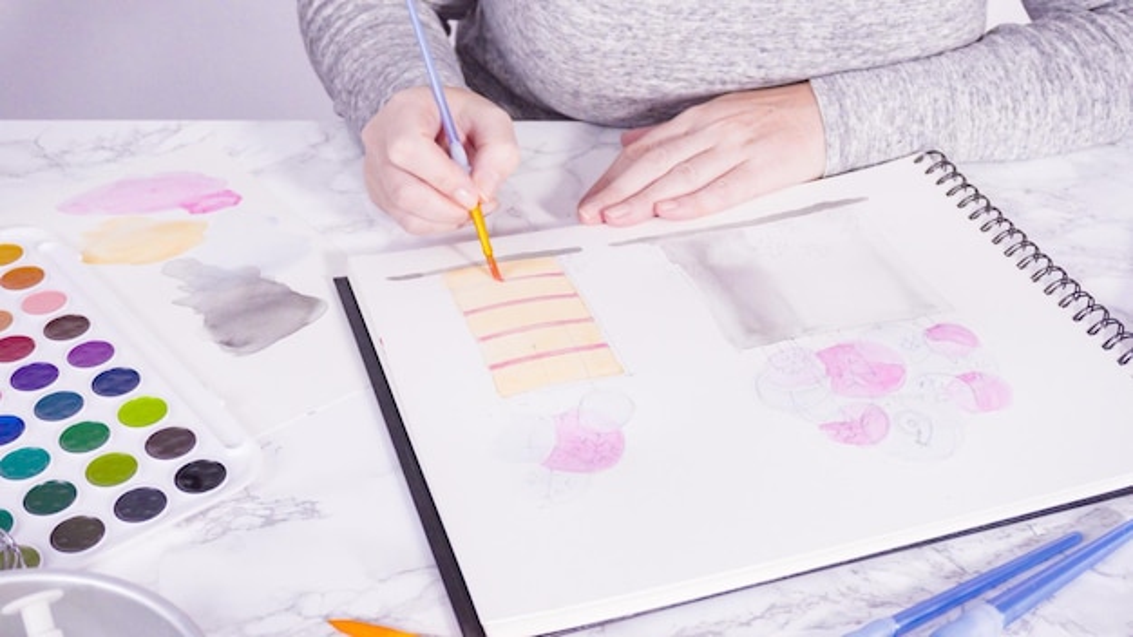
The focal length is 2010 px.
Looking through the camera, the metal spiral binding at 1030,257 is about 117.4cm away.
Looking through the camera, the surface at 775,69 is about 136.1cm away.
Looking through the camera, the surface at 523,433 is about 104.1cm away.
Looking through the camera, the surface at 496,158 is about 119.4cm away.
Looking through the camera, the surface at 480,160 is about 119.3cm away.
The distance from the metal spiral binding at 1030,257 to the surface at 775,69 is 26.4cm.
